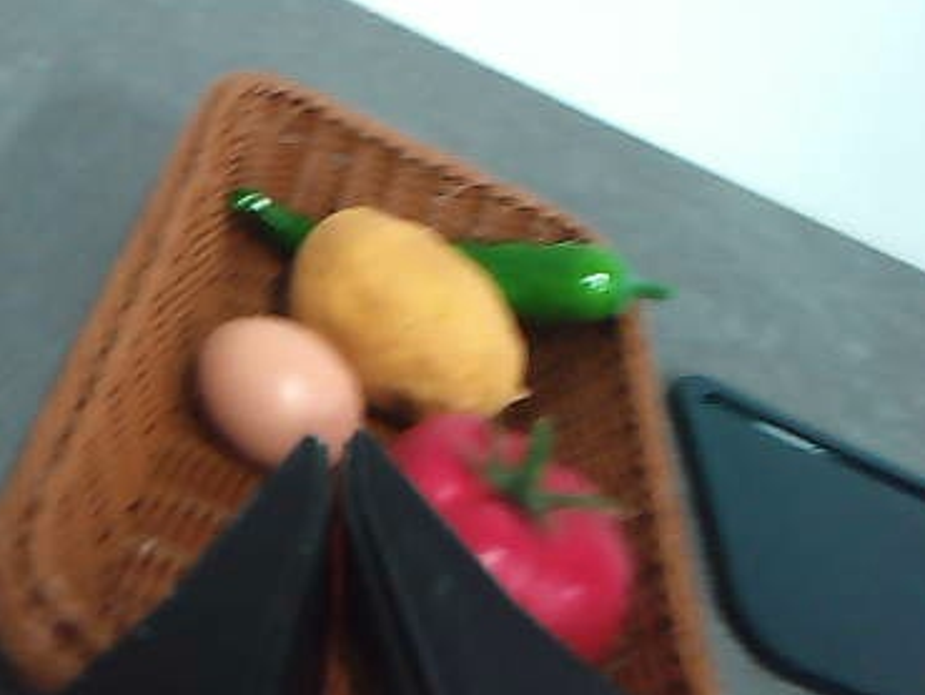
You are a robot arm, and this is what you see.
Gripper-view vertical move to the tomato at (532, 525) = Down.
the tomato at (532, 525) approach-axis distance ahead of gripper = 151 millimeters.
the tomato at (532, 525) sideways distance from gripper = 52 millimeters right.
